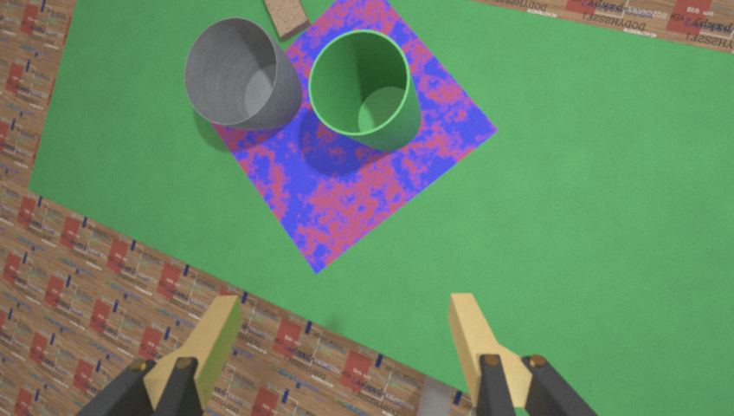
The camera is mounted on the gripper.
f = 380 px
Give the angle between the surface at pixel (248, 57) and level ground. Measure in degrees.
approximately 76 deg

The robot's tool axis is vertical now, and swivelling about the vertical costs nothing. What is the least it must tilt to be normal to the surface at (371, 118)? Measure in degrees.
approximately 0 deg

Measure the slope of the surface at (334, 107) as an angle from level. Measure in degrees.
approximately 88 deg

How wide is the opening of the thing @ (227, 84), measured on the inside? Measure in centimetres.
approximately 14.2 cm

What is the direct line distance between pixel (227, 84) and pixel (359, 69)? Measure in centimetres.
approximately 23.7 cm

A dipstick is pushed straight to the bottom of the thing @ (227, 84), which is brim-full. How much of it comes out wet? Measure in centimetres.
approximately 11.7 cm

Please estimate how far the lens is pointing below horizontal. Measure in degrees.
approximately 75 deg

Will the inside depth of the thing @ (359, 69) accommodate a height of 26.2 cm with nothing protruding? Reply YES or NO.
NO

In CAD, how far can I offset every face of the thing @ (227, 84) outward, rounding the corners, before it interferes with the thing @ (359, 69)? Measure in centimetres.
approximately 7.2 cm

